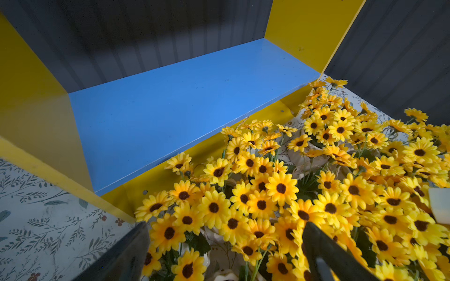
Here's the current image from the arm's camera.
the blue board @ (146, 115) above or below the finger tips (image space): above
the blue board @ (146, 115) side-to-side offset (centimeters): left: 13.1
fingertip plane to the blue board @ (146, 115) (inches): 7.5
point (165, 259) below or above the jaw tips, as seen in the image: below
